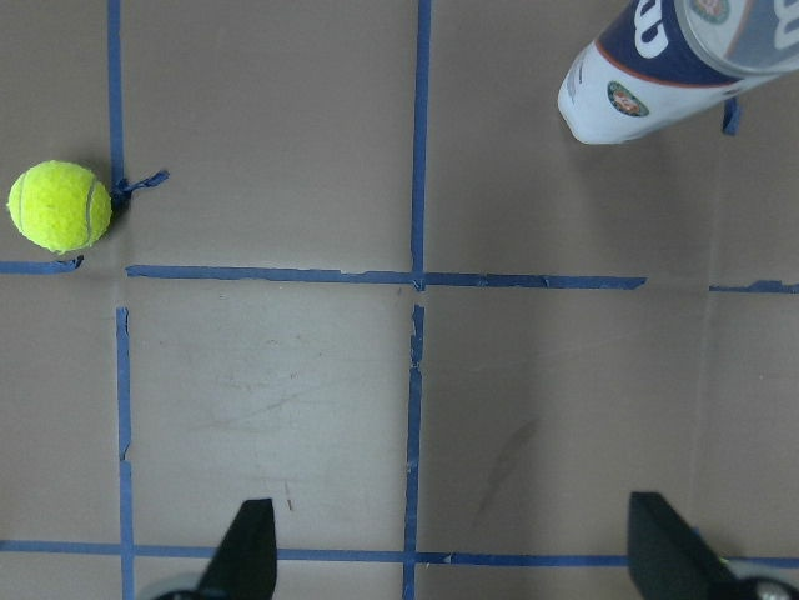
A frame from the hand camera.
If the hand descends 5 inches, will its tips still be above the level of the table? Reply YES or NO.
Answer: YES.
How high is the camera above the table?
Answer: 18.4 inches.
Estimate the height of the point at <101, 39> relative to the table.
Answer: 0.0 inches.
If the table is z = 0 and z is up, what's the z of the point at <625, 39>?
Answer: 5.7 inches.
